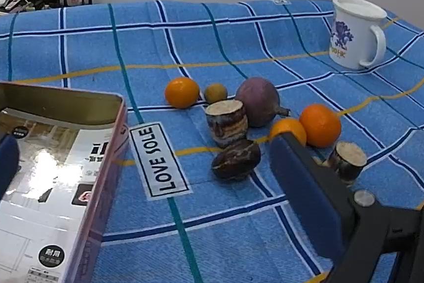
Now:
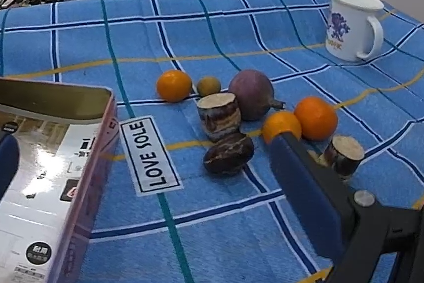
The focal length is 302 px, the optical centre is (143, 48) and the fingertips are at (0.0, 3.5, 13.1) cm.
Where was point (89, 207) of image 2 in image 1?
[102, 211]
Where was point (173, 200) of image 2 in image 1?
[182, 204]
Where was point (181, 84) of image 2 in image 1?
[189, 91]
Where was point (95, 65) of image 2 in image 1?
[103, 71]
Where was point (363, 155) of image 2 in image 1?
[365, 162]
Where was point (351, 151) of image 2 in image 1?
[353, 157]
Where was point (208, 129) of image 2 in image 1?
[216, 136]
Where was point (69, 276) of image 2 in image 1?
[83, 279]
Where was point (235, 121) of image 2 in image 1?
[242, 128]
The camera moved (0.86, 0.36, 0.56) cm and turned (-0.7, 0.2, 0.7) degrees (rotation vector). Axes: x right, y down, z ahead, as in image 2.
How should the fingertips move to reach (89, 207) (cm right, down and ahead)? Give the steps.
Same point in image 1: (102, 211)
Lens distortion: too large to triangulate
Depth by eye ≈ 18.2 cm
Right of the camera ≈ -3.6 cm
Down from the camera ≈ 10.8 cm
From the fingertips = (right, down, depth) - fingertips = (-3.6, 10.8, 18.2) - (0.0, 3.5, 13.1) = (-3.6, 7.3, 5.1) cm
Between the fingers? no
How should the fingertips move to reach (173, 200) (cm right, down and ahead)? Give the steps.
Same point in image 1: (182, 204)
Lens distortion: too large to triangulate
Depth by eye ≈ 20.9 cm
Right of the camera ≈ 2.2 cm
Down from the camera ≈ 11.5 cm
From the fingertips = (right, down, depth) - fingertips = (2.2, 11.5, 20.9) - (0.0, 3.5, 13.1) = (2.2, 8.0, 7.8) cm
Between the fingers? no
